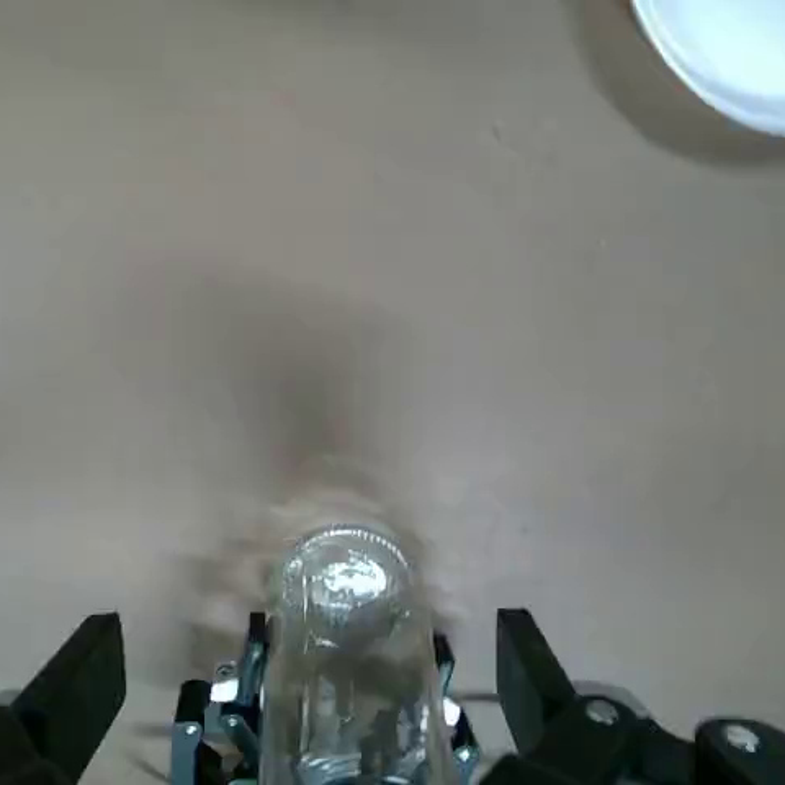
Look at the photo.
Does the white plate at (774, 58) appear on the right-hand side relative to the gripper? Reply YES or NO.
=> YES
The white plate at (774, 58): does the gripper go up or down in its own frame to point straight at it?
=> up
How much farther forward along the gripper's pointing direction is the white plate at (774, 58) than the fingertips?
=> ~13.1 cm
